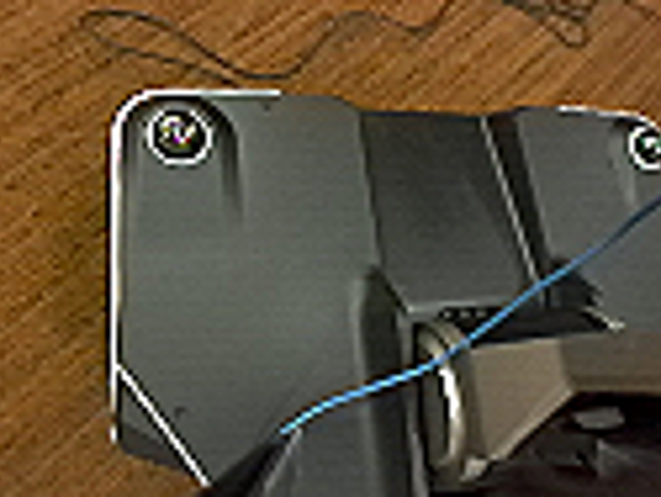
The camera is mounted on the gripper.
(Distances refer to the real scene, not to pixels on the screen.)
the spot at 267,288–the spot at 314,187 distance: 0.106 meters
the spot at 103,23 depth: 0.778 meters
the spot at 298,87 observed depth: 0.690 meters
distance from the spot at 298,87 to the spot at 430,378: 0.484 meters
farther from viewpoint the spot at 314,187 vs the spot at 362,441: the spot at 314,187
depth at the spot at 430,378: 0.354 meters
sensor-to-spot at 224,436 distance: 0.383 meters
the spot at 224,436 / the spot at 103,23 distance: 0.690 meters
